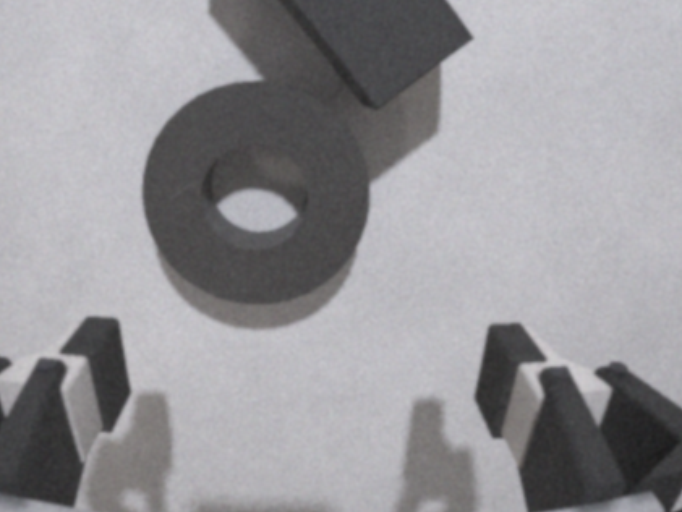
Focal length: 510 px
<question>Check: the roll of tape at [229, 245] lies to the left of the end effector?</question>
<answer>yes</answer>
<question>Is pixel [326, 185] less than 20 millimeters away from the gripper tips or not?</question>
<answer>no</answer>
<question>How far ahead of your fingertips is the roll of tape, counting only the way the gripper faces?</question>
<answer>about 42 millimeters</answer>
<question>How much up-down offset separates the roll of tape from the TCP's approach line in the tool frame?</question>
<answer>16 millimeters up</answer>
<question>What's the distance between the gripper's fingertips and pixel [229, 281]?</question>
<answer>about 48 millimeters</answer>
